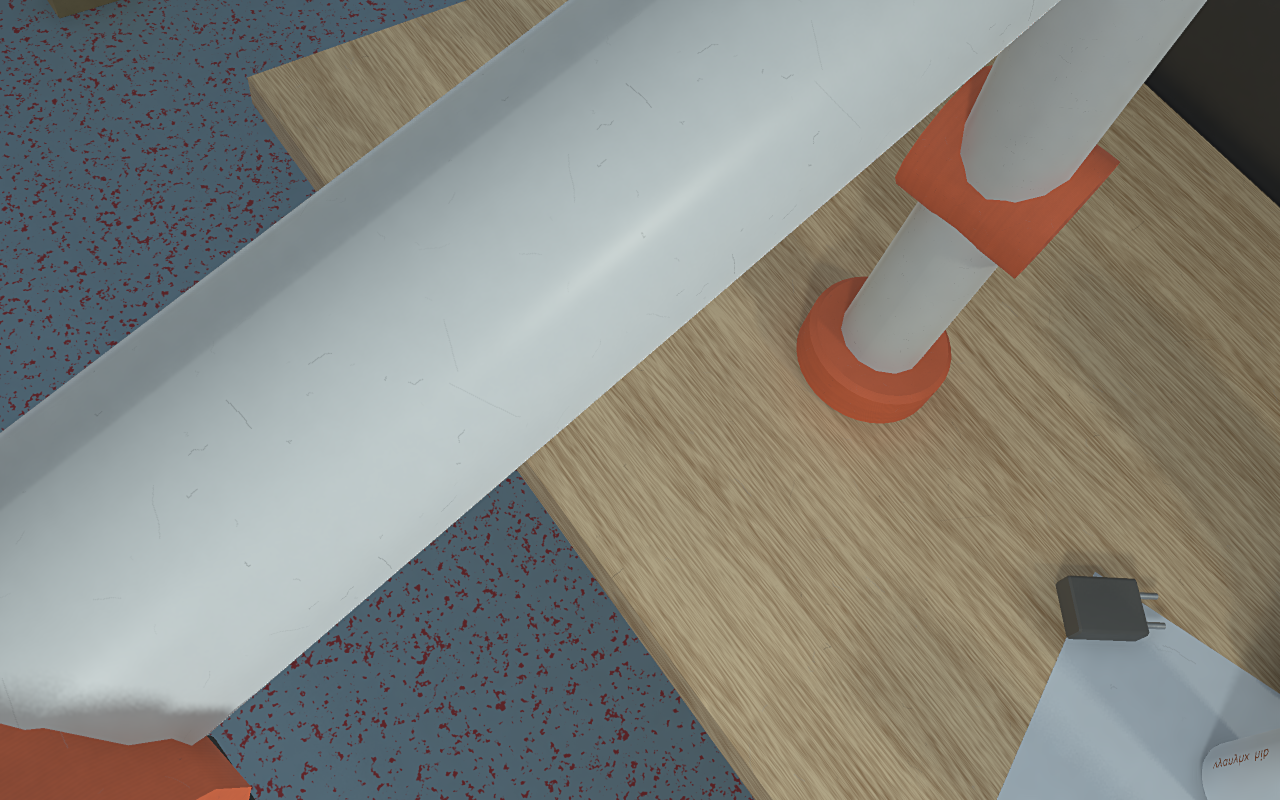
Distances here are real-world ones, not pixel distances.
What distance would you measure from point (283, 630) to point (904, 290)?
1.636 feet

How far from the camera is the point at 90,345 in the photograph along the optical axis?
4.249 feet

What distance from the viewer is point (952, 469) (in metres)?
0.68

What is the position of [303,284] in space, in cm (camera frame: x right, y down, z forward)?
(-4.9, -1.7, 15.1)

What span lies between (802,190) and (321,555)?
3.85 inches

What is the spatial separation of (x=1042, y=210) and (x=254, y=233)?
1.17 meters

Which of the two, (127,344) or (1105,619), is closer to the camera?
(127,344)

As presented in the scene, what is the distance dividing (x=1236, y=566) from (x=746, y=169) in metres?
0.66

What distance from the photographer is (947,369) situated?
26.70 inches

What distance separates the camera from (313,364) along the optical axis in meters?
0.15

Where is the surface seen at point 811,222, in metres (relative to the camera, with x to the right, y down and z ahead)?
(0.125, -0.130, 0.759)

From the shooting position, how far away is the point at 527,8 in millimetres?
809

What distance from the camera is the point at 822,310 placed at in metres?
0.68

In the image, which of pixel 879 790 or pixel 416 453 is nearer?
pixel 416 453

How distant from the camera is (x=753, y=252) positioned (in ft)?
0.59

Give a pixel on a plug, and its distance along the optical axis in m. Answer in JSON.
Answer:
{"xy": [1104, 608], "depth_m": 0.633}

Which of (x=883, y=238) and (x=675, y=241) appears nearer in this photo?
(x=675, y=241)

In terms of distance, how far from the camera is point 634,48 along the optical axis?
0.531ft
